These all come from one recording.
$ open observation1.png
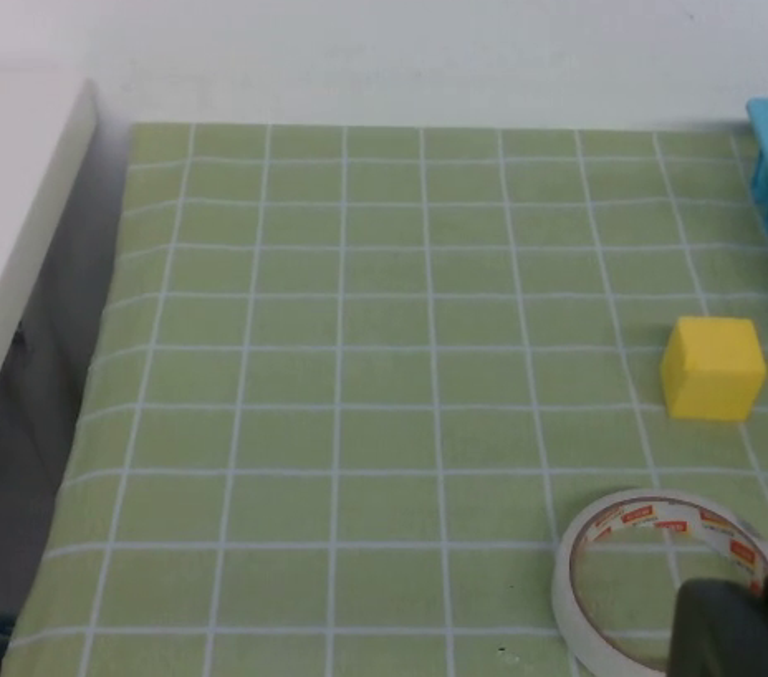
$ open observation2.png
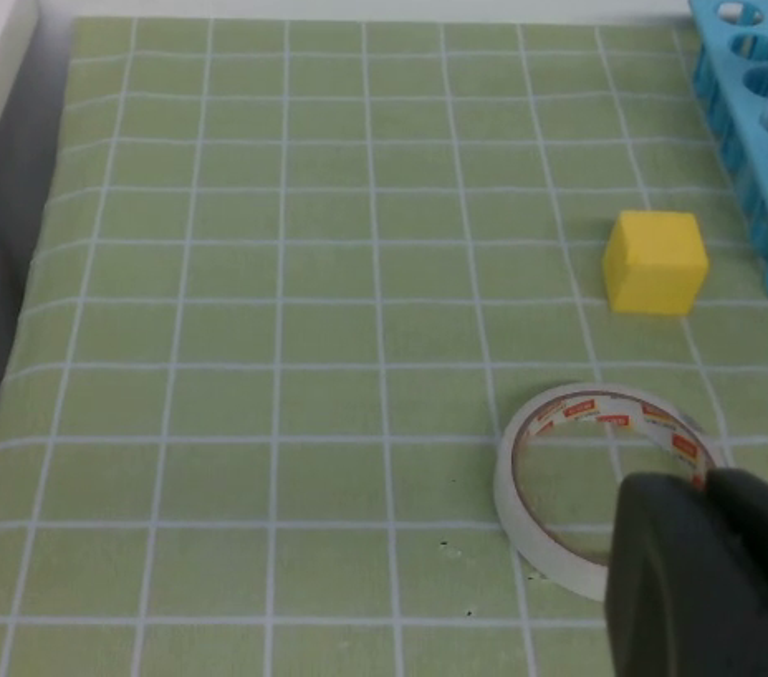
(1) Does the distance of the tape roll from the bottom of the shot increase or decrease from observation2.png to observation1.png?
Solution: Decrease.
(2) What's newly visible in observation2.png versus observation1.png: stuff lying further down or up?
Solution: Down.
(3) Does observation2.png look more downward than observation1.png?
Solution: Yes.
